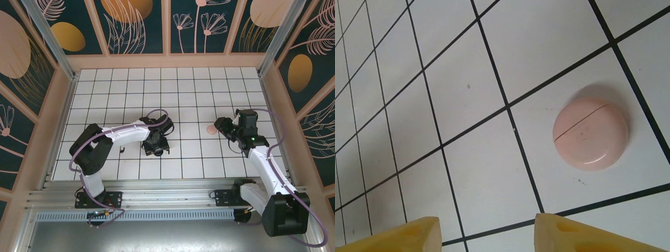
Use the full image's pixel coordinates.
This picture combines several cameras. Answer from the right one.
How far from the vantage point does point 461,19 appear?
0.303 meters

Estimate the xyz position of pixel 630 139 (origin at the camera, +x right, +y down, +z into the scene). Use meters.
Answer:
(0.084, 0.009, 0.194)

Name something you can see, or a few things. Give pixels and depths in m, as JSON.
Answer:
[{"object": "pink case", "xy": [591, 135], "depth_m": 0.189}]

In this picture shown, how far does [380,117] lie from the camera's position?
404 millimetres

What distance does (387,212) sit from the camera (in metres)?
0.381

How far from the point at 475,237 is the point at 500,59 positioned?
0.565ft

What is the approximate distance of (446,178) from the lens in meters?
0.306

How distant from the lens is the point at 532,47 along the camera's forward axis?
0.803 feet

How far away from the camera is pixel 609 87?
0.669 ft

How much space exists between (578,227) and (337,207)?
0.534 metres

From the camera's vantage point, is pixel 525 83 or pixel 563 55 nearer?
pixel 563 55

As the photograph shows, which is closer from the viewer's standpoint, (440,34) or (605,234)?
(605,234)

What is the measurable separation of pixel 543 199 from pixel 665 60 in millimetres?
130

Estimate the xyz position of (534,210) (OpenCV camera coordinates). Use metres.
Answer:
(0.026, 0.069, 0.237)

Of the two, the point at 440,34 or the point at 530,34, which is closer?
the point at 530,34

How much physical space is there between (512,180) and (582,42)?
126 mm

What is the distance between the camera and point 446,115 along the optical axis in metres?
0.312

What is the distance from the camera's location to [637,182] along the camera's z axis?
0.190 meters
